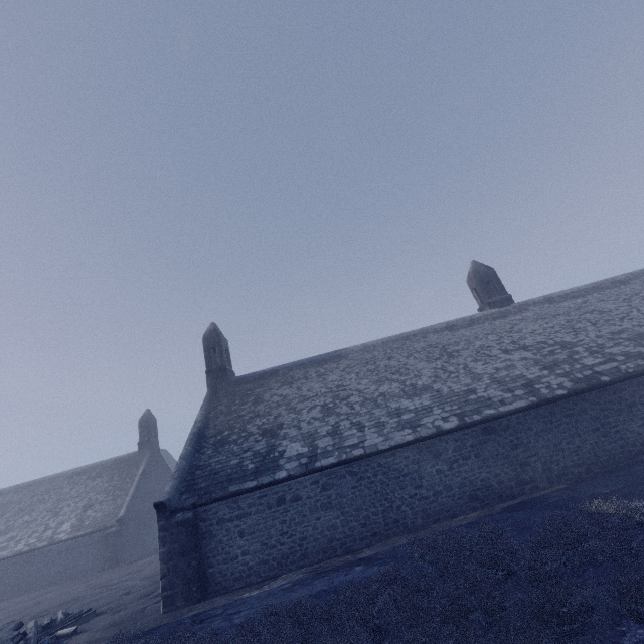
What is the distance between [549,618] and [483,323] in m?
17.9

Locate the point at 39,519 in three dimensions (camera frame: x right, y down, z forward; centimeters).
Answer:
(-2438, 1708, 2781)

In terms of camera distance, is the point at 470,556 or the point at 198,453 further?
the point at 198,453

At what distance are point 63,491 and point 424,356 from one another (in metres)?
35.6

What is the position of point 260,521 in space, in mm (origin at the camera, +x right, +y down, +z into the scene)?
(-2227, 7187, 11586)

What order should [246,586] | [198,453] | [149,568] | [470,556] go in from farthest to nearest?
[149,568] > [198,453] > [246,586] > [470,556]

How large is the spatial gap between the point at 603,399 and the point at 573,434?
2.03 meters

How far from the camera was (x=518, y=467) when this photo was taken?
1202 cm

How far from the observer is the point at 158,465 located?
33656mm

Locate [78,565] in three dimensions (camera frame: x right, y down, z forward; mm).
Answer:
(-18679, 18679, 24750)

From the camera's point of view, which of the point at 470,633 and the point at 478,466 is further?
the point at 478,466

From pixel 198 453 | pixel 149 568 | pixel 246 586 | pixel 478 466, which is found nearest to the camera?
pixel 246 586

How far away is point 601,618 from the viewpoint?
4504mm

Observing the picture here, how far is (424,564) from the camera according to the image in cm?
725

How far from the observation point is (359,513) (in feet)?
38.0

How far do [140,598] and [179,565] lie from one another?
15.8ft

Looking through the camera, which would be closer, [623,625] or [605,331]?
[623,625]

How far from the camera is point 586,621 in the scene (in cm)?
447

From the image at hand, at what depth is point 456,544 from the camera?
771 cm

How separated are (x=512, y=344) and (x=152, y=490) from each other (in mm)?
33796

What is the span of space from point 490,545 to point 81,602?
779 inches

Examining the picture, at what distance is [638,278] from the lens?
21.6 meters

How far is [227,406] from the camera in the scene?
17.3 meters
